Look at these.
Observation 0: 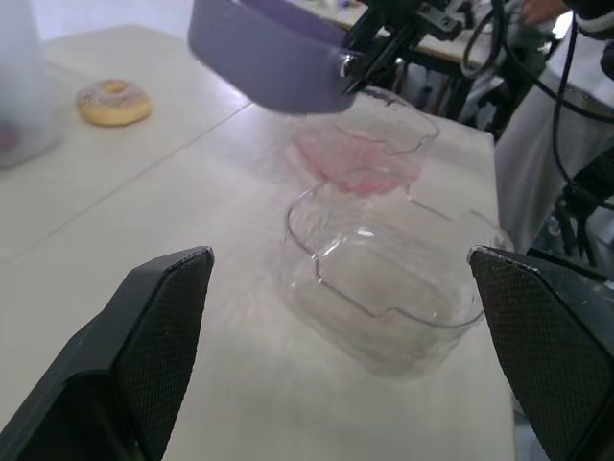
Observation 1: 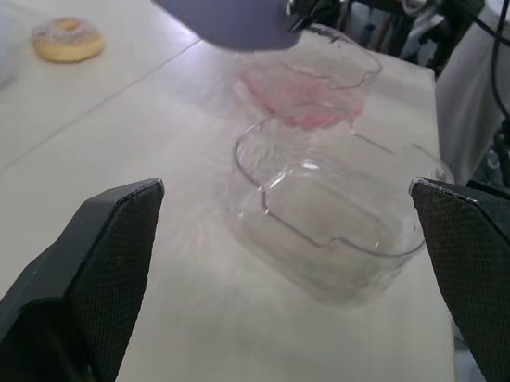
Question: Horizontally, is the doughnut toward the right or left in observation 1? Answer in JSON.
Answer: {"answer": "left"}

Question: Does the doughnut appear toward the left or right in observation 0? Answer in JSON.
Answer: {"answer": "left"}

